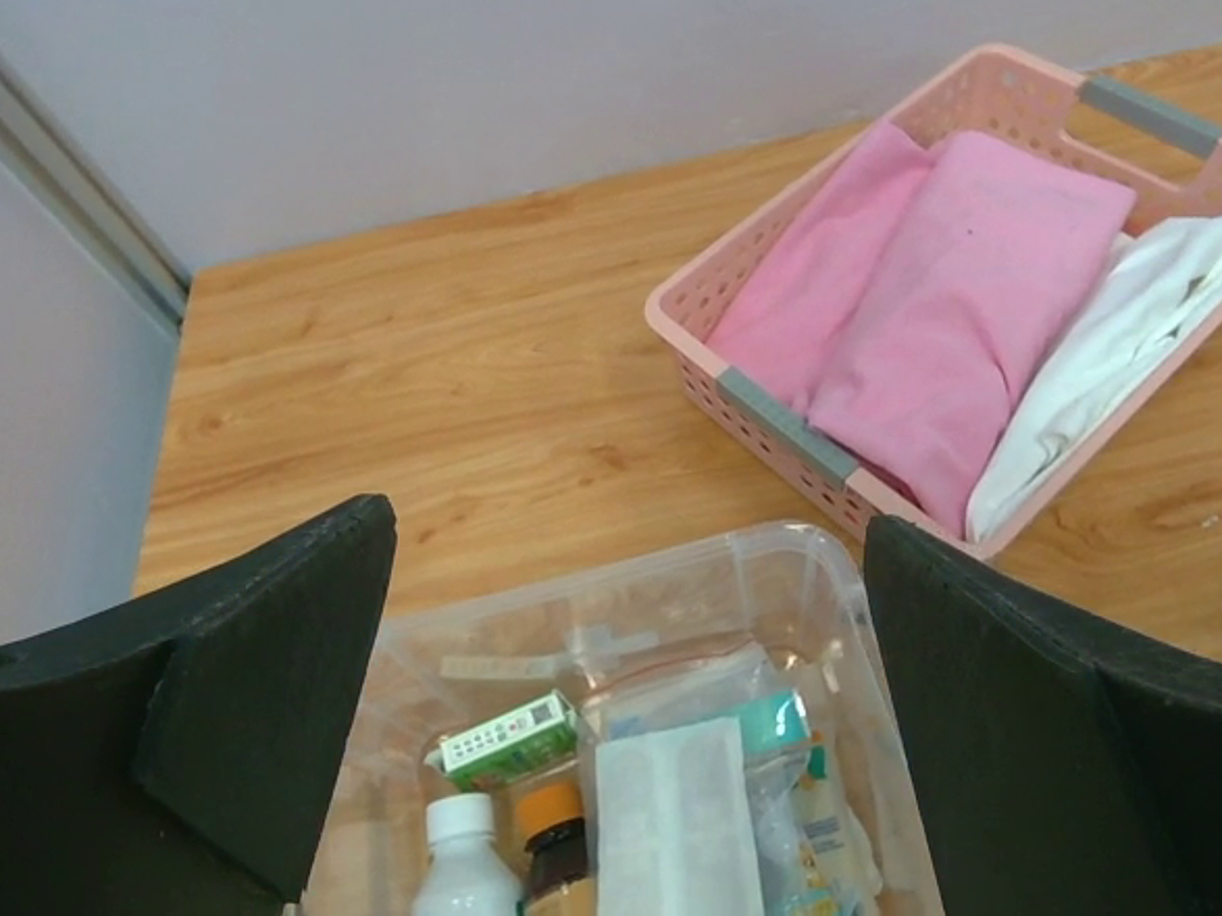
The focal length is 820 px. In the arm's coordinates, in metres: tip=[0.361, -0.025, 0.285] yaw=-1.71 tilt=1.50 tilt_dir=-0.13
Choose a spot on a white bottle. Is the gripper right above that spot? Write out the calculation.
White bottle: at (471, 879)
Going straight down, the gripper lands at: (712, 783)
Offset right in the picture ≈ -0.099 m
Offset up in the picture ≈ -0.032 m
Picture right, in the arm's axes = (cos(yaw), sin(yaw)) = (cos(-1.71), sin(-1.71)) = (-0.139, -0.990)
Picture up, in the arm's axes = (-sin(yaw), cos(yaw)) = (0.990, -0.139)
Move = offset right × picture right + offset up × picture up = -0.099 × (-0.139, -0.990) + (-0.032) × (0.990, -0.139) = (-0.018, 0.102) m
Goal = tip + move = (0.361, -0.025) + (-0.018, 0.102) = (0.343, 0.077) m
Length of the move = √((-0.018)² + 0.102²) = 0.104 m
Lined up (within 0.02 m)? 0.104 ≥ 0.02, so no
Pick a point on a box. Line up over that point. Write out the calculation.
Box: at (775, 583)
Going straight down, the gripper lands at: (712, 783)
Offset right in the picture ≈ 0.031 m
Offset up in the picture ≈ 0.068 m
Picture right, in the arm's axes = (cos(yaw), sin(yaw)) = (cos(-1.71), sin(-1.71)) = (-0.139, -0.990)
Picture up, in the arm's axes = (-sin(yaw), cos(yaw)) = (0.990, -0.139)
Move = offset right × picture right + offset up × picture up = 0.031 × (-0.139, -0.990) + 0.068 × (0.990, -0.139) = (0.063, -0.040) m
Goal = tip + move = (0.361, -0.025) + (0.063, -0.040) = (0.424, -0.065) m
Length of the move = √(0.063² + (-0.040)²) = 0.075 m
Already lined up (within 0.02 m)? 0.075 ≥ 0.02, so no
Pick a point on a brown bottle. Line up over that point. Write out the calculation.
Brown bottle: at (548, 812)
Going straight down, the gripper lands at: (712, 783)
Offset right in the picture ≈ -0.070 m
Offset up in the picture ≈ -0.006 m
Picture right, in the arm's axes = (cos(yaw), sin(yaw)) = (cos(-1.71), sin(-1.71)) = (-0.139, -0.990)
Picture up, in the arm's axes = (-sin(yaw), cos(yaw)) = (0.990, -0.139)
Move = offset right × picture right + offset up × picture up = -0.070 × (-0.139, -0.990) + (-0.006) × (0.990, -0.139) = (0.004, 0.070) m
Goal = tip + move = (0.361, -0.025) + (0.004, 0.070) = (0.365, 0.045) m
Length of the move = √(0.004² + 0.070²) = 0.070 m
Already lined up (within 0.02 m)? 0.070 ≥ 0.02, so no
